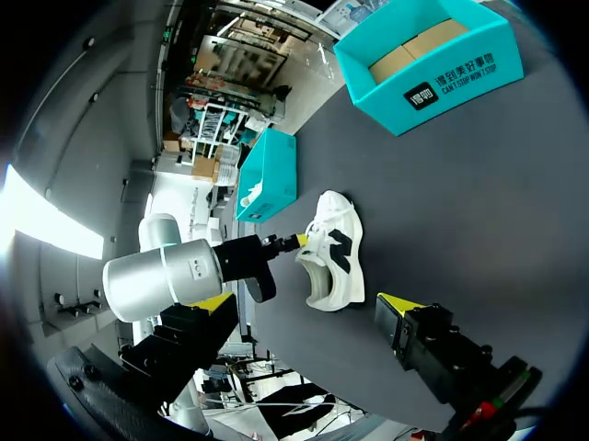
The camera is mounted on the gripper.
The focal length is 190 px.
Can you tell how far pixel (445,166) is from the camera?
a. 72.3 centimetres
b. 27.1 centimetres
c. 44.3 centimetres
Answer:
b. 27.1 centimetres
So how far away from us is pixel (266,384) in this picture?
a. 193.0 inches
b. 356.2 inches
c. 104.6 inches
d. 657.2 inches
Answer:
c. 104.6 inches
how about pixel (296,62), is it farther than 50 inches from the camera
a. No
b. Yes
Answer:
b. Yes
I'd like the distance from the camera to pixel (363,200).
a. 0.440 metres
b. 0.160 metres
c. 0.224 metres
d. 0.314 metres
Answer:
a. 0.440 metres
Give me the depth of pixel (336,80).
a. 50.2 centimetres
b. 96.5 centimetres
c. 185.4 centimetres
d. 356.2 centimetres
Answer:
c. 185.4 centimetres
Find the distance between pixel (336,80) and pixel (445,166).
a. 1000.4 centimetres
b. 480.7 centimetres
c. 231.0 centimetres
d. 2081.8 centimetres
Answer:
c. 231.0 centimetres
